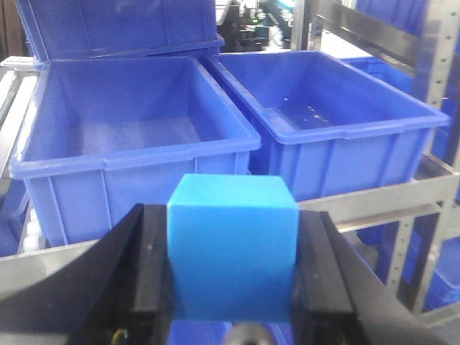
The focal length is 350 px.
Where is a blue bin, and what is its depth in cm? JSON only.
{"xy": [336, 139], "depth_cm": 60.4}
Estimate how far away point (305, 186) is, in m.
0.650
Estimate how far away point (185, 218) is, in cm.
9.2
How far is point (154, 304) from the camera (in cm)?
8.0
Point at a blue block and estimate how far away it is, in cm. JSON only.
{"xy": [232, 224], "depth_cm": 9.3}
